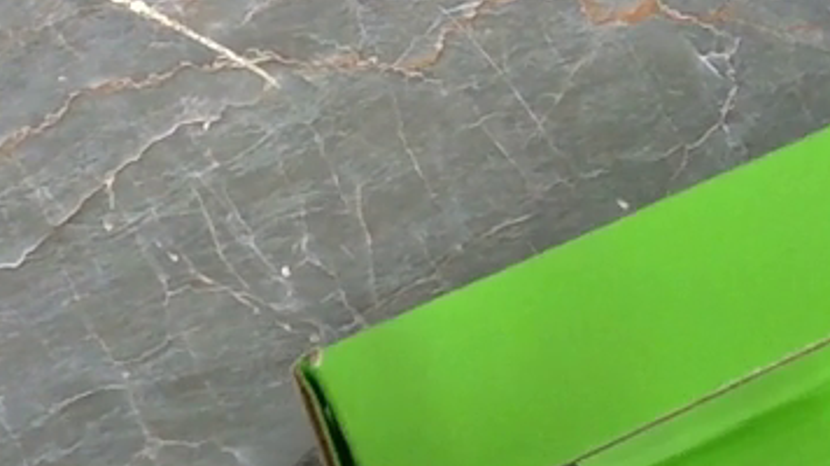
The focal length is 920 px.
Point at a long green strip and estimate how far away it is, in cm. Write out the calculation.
Position in the image: (549, 359)
Edge pixels: (732, 172), (816, 346)
Apparent size = √((816 − 732)² + (346 − 172)²) = 193 px
Actual size ≈ 2.3 cm
Depth = focal length × actual size ÷ apparent size = 920 × 2.3 ÷ 193 = 11.0 cm
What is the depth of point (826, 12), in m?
0.20
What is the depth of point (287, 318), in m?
0.18
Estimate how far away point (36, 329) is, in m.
0.18
